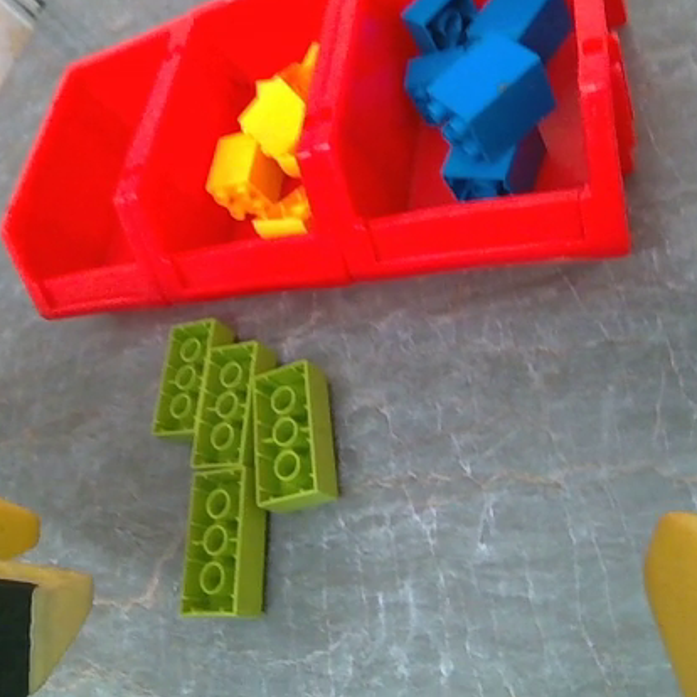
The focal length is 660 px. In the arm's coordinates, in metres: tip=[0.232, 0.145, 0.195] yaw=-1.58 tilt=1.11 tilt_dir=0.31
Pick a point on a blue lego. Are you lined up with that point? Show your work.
Blue lego: at (489, 100)
Going straight down, the gripper lands at: (603, 635)
Offset right in the picture ≈ 0.013 m (measured in the arm's xy plane; from this camera angle, the point appears left of the landing spot)
Offset up in the picture ≈ 0.190 m
Picture right, in the arm's axes = (cos(yaw), sin(yaw)) = (cos(-1.58), sin(-1.58)) = (-0.009, -1.000)
Picture up, in the arm's axes = (-sin(yaw), cos(yaw)) = (1.000, -0.009)
Move = offset right × picture right + offset up × picture up = 0.013 × (-0.009, -1.000) + 0.190 × (1.000, -0.009) = (0.190, -0.015) m
New position = tip + move = (0.232, 0.145) + (0.190, -0.015) = (0.422, 0.130) m
Length of the move = √(0.190² + (-0.015)²) = 0.191 m
Lined up (within 0.02 m)? 0.191 ≥ 0.02, so no
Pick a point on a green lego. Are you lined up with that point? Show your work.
Green lego: at (295, 436)
Going straight down, the gripper lands at: (603, 635)
Offset right in the picture ≈ -0.111 m
Offset up in the picture ≈ 0.085 m
Picture right, in the arm's axes = (cos(yaw), sin(yaw)) = (cos(-1.58), sin(-1.58)) = (-0.009, -1.000)
Picture up, in the arm's axes = (-sin(yaw), cos(yaw)) = (1.000, -0.009)
Move = offset right × picture right + offset up × picture up = -0.111 × (-0.009, -1.000) + 0.085 × (1.000, -0.009) = (0.086, 0.110) m
New position = tip + move = (0.232, 0.145) + (0.086, 0.110) = (0.318, 0.255) m
Length of the move = √(0.086² + 0.110²) = 0.140 m
Lined up (within 0.02 m)? 0.140 ≥ 0.02, so no
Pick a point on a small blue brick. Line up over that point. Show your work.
Small blue brick: at (440, 14)
Going straight down, the gripper lands at: (603, 635)
Offset right in the picture ≈ -0.006 m
Offset up in the picture ≈ 0.282 m
Picture right, in the arm's axes = (cos(yaw), sin(yaw)) = (cos(-1.58), sin(-1.58)) = (-0.009, -1.000)
Picture up, in the arm's axes = (-sin(yaw), cos(yaw)) = (1.000, -0.009)
Move = offset right × picture right + offset up × picture up = -0.006 × (-0.009, -1.000) + 0.282 × (1.000, -0.009) = (0.282, 0.003) m
New position = tip + move = (0.232, 0.145) + (0.282, 0.003) = (0.514, 0.148) m
Length of the move = √(0.282² + 0.003²) = 0.282 m
Lined up before the move (within 0.02 m)? 0.282 ≥ 0.02, so no
